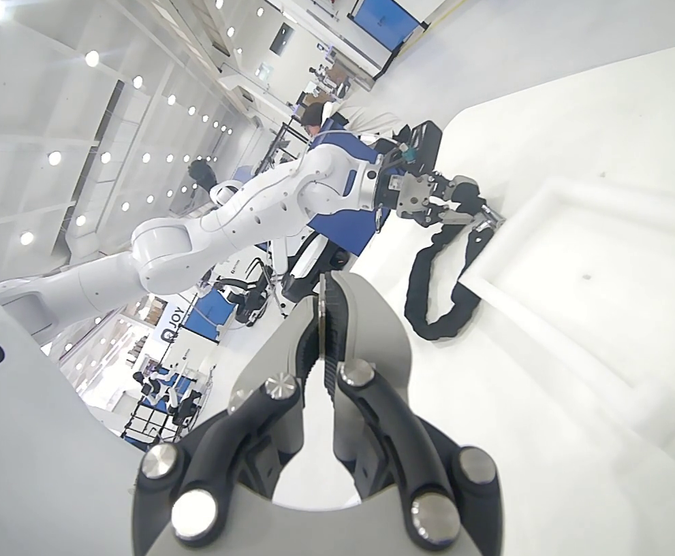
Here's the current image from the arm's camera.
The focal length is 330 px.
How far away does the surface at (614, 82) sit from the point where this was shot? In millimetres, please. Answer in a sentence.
The estimated depth of the surface at (614, 82) from the camera is 440mm.

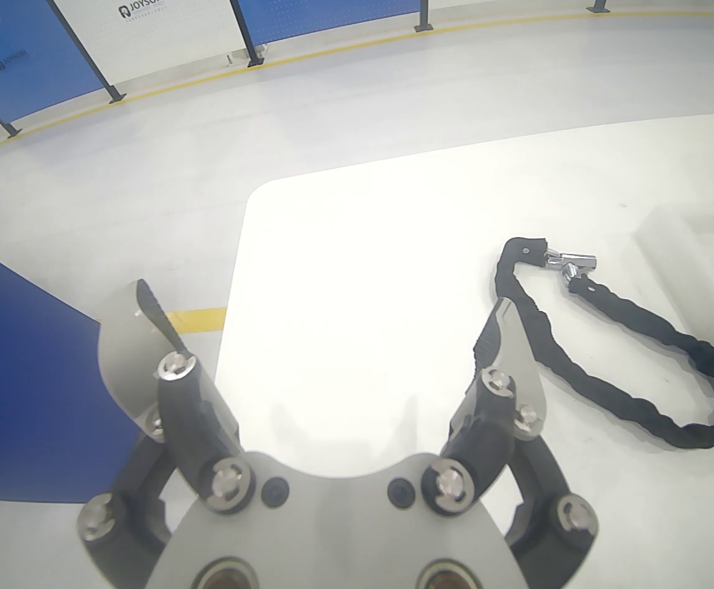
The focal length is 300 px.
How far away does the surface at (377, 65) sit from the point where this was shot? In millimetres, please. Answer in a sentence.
The estimated depth of the surface at (377, 65) from the camera is 2152mm.

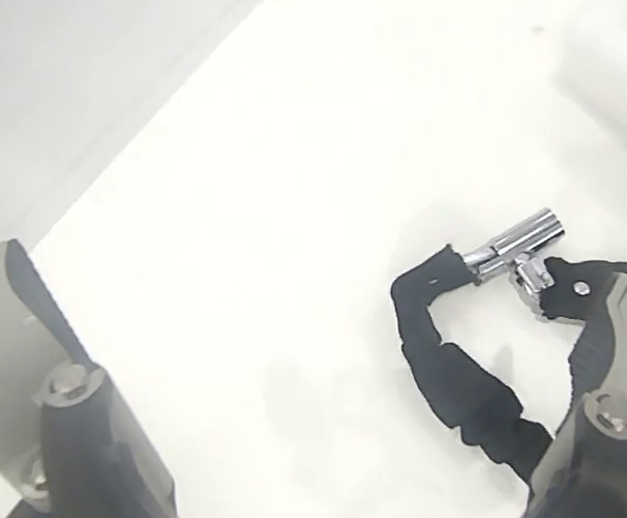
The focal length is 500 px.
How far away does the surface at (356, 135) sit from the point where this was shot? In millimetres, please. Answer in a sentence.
The estimated depth of the surface at (356, 135) from the camera is 320mm.

